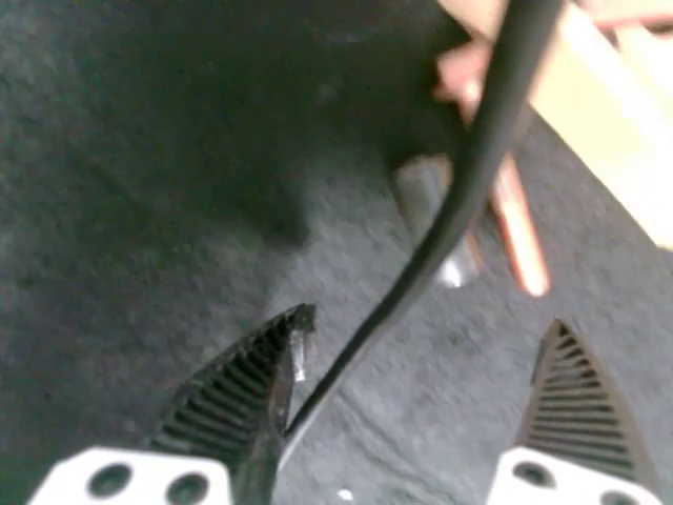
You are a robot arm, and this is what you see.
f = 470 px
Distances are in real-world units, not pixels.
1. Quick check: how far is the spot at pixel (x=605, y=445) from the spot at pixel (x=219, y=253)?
~104 millimetres
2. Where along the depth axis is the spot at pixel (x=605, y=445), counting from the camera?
~81 millimetres
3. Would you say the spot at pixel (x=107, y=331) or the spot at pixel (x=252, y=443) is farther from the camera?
The spot at pixel (x=107, y=331)
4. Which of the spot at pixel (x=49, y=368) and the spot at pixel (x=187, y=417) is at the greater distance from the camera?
The spot at pixel (x=49, y=368)
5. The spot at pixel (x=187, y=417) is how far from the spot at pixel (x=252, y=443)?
~13 millimetres
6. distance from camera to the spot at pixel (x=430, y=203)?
~126 millimetres
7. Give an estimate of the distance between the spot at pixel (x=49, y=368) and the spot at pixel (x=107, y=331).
~21 millimetres
